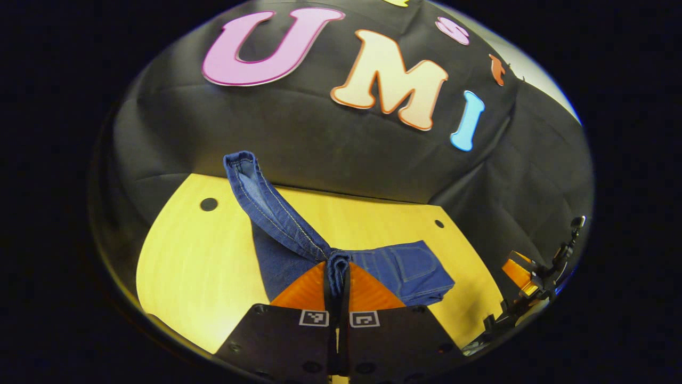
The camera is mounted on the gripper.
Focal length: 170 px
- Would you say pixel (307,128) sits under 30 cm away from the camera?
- No
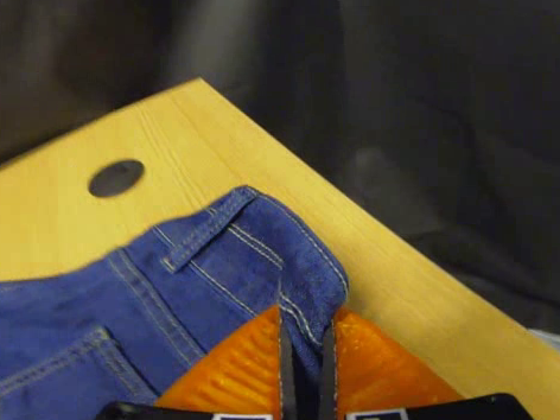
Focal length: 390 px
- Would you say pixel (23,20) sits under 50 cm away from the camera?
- Yes
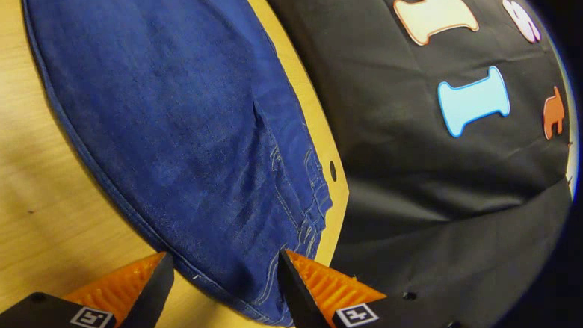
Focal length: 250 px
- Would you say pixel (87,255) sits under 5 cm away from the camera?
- No
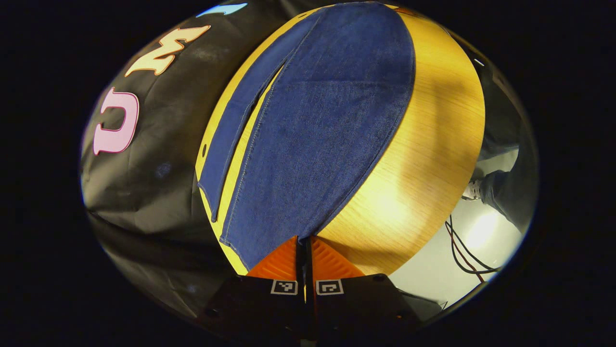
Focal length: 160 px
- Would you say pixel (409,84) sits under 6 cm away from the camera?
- No
